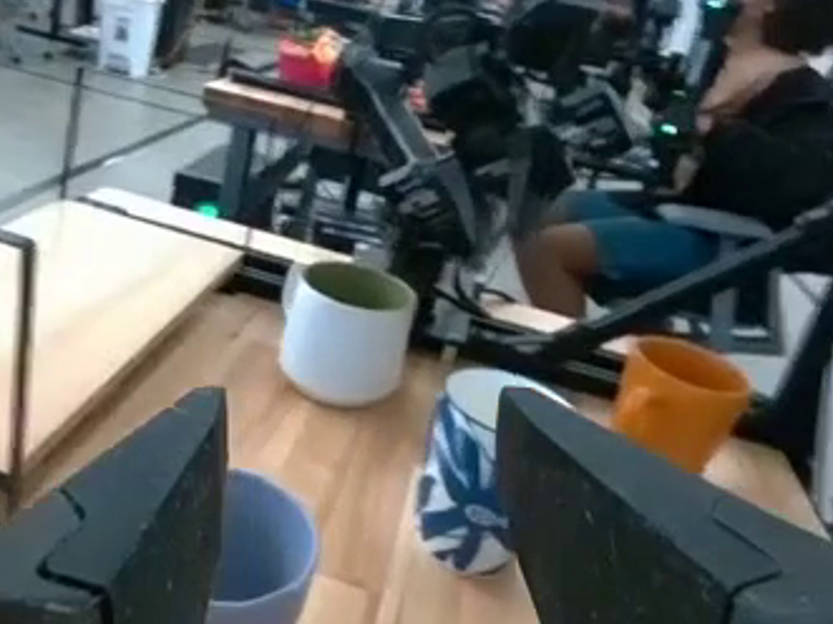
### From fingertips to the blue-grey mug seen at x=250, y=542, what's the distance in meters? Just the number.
0.299

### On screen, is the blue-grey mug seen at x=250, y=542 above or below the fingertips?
below

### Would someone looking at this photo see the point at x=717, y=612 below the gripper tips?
yes

